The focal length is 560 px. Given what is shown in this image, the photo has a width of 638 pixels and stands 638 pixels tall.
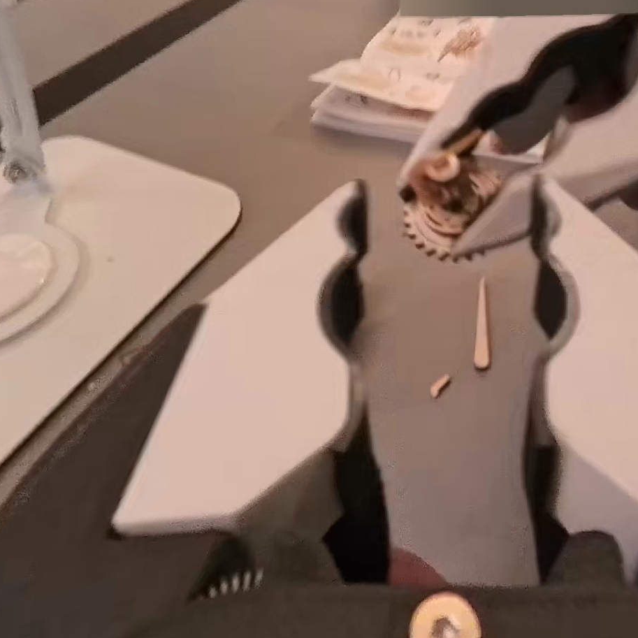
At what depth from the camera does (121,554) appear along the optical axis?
0.069 metres

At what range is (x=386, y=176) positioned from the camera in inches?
13.73

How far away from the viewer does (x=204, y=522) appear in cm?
7.0

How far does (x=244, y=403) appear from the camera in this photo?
82 mm

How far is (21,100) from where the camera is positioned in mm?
317

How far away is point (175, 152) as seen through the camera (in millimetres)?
394

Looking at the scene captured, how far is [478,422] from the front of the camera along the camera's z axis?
245 mm
